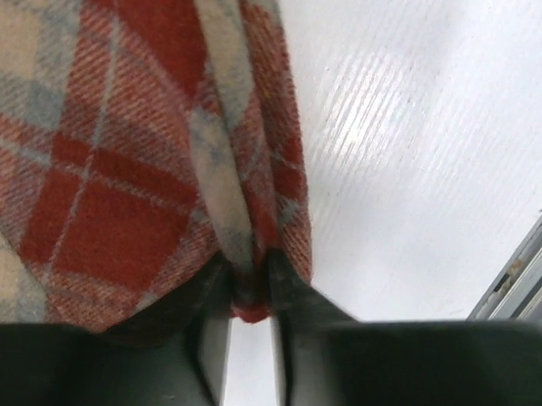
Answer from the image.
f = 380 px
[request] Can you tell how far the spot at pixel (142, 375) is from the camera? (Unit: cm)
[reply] Looks like 5.1 centimeters.
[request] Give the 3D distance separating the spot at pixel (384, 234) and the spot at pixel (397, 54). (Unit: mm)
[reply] Looks like 69 millimeters.
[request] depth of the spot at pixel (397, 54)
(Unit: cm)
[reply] About 12.6 centimeters.
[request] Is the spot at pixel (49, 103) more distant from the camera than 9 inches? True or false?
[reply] False.
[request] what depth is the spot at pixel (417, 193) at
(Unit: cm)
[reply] It's roughly 14.9 centimeters from the lens.
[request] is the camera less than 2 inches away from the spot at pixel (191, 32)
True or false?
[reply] False.
